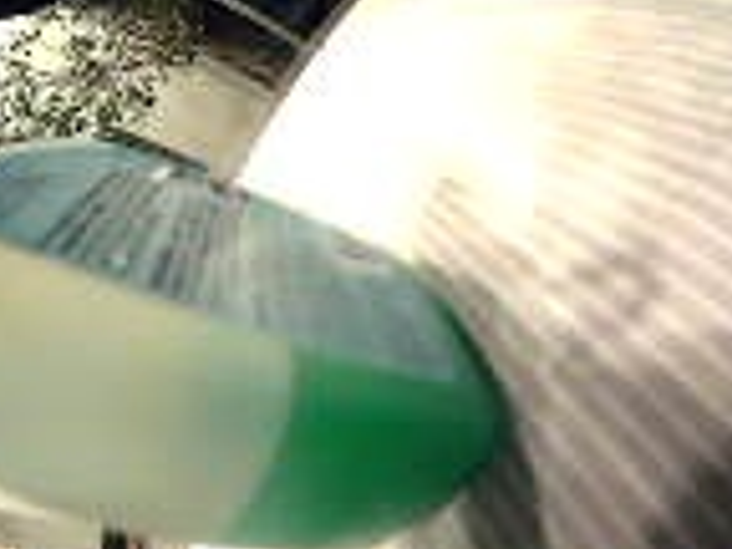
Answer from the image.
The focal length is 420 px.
What is the Euclidean distance between the surface at x=505, y=338 and the surface at x=460, y=424? Reply in plain English. Answer: That's roughly 2.4 cm.
What depth does the camera see the surface at x=510, y=241 at? Reply in plain English. Answer: Roughly 9.5 cm from the viewpoint.
Give me the depth of the surface at x=551, y=200. Reply in plain English. Answer: Roughly 9.0 cm from the viewpoint.
What's the camera depth reading for the surface at x=617, y=470? Reply in plain English. Answer: It's 5.4 cm away.
In this picture, how far from the camera is the surface at x=460, y=424? Reply in plain English. Answer: Maybe 7.1 cm.
